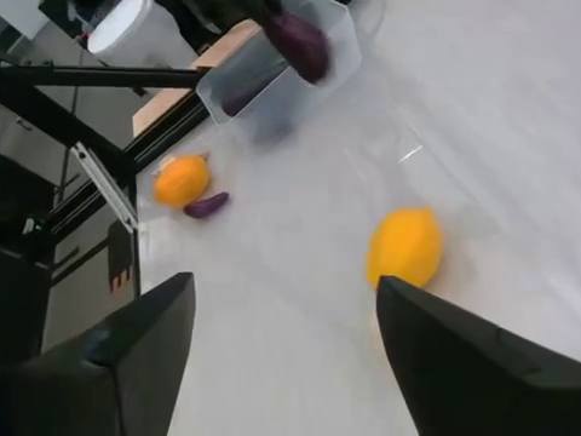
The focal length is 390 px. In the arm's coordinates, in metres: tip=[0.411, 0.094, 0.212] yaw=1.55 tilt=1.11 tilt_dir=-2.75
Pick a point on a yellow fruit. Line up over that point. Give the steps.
Yellow fruit: pixel (403, 247)
Where the gripper would land: (477, 399)
Offset right in the picture ≈ -0.011 m
Offset up in the picture ≈ 0.094 m
Picture right, in the arm's axes = (cos(yaw), sin(yaw)) = (cos(1.55), sin(1.55)) = (0.021, 1.000)
Picture up, in the arm's axes = (-sin(yaw), cos(yaw)) = (-1.000, 0.021)
Move = offset right × picture right + offset up × picture up = -0.011 × (0.021, 1.000) + 0.094 × (-1.000, 0.021) = (-0.094, -0.009) m
Goal = tip + move = (0.411, 0.094) + (-0.094, -0.009) = (0.317, 0.085) m
Length of the move = √((-0.094)² + (-0.009)²) = 0.094 m
Lined up already (within 0.02 m)? 0.094 ≥ 0.02, so no
